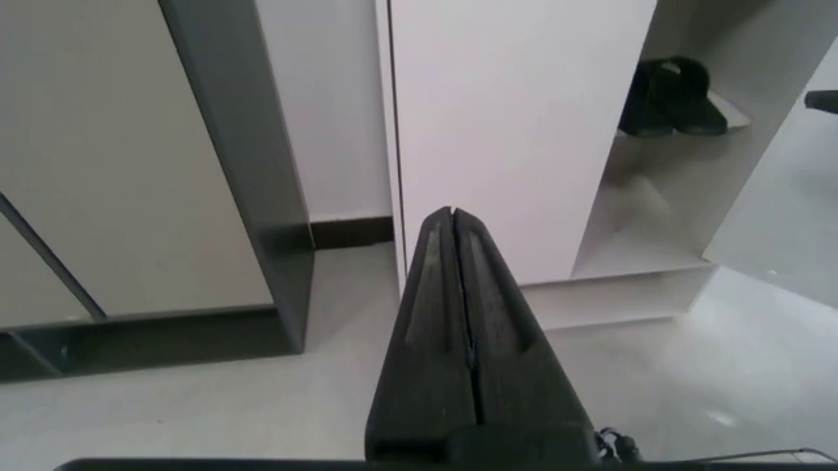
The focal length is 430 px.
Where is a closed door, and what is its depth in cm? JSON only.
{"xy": [525, 131], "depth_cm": 44.5}
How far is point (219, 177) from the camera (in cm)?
45.1
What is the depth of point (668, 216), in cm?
68.7
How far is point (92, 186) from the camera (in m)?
0.44
